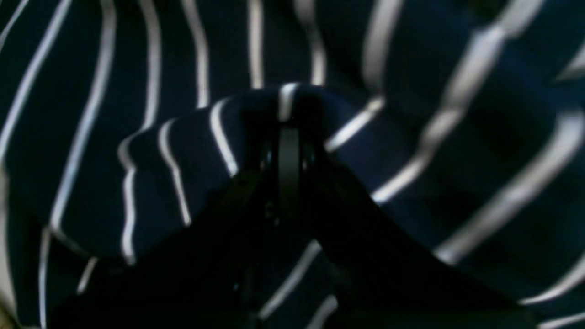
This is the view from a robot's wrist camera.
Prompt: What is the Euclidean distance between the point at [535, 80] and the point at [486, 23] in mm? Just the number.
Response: 28

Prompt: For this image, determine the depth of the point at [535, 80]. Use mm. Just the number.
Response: 93

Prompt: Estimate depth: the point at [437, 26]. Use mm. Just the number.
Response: 91

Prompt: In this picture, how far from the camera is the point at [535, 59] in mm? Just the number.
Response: 94

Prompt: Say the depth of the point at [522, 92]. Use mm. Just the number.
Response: 91

